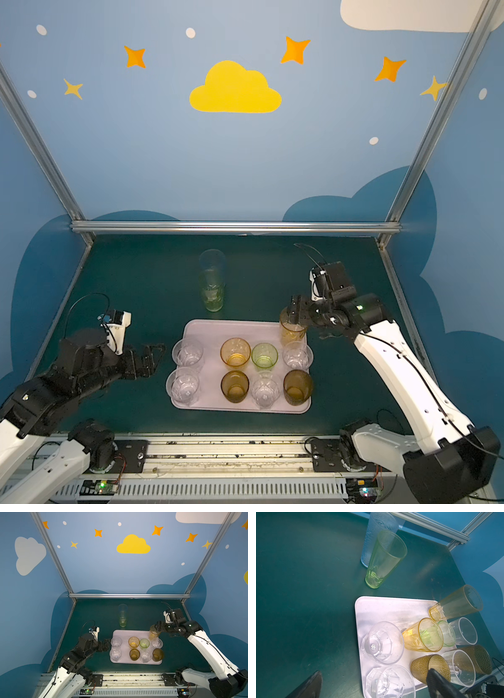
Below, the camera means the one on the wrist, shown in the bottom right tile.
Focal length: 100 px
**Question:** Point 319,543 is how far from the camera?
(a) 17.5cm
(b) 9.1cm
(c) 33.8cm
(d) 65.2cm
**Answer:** (c)

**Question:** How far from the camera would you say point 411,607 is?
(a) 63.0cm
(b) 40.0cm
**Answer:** (b)

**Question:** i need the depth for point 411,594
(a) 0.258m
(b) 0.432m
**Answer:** (b)

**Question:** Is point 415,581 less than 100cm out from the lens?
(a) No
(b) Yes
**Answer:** (b)

